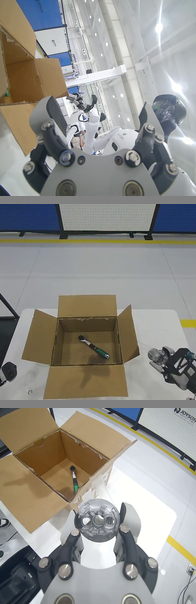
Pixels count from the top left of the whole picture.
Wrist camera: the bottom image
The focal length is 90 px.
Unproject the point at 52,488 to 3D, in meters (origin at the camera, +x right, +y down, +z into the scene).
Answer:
(-0.141, -0.050, 0.280)

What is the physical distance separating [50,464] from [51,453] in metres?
0.060

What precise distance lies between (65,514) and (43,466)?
27.1 cm

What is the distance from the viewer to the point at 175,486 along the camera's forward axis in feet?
4.505

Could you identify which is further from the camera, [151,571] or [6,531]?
[6,531]

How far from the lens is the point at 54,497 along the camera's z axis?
0.266m

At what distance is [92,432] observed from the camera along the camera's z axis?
364 mm

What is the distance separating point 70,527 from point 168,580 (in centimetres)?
135.2

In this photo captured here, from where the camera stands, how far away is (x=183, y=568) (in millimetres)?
916

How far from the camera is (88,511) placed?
10.6 cm

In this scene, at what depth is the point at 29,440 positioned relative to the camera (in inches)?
13.45

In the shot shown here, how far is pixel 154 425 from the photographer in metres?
1.567

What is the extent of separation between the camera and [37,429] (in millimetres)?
349

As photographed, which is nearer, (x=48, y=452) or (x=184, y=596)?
(x=48, y=452)

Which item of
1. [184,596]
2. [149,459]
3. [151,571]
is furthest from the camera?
[149,459]

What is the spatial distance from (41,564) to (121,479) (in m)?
0.518

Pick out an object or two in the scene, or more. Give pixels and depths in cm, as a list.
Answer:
- metal hub (90, 512): 10.6 cm
- box (23, 491): 26.0 cm

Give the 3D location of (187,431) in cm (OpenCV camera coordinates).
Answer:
(156.1, -131.3, 130.5)
